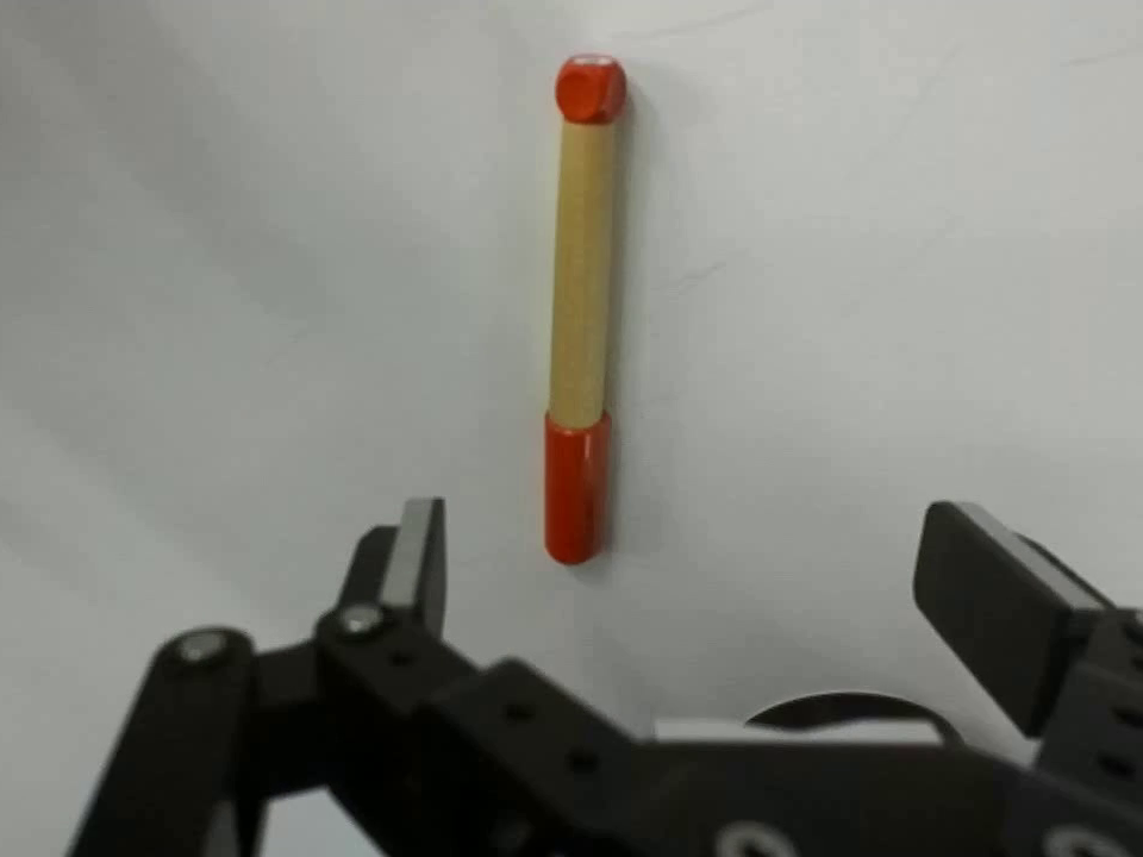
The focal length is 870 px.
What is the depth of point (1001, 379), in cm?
20.6
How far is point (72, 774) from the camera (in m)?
0.35
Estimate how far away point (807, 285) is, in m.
0.20
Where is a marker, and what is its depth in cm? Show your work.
Position in the image: (581, 275)
Opposite edges: (552, 310), (612, 312)
Span in pixels = √((612 − 552)² + (312 − 310)²) = 60 px
Real span ≈ 1.4 cm
Depth = focal length × real span / span in pixels = 870 × 1.4 / 60 = 20.3 cm
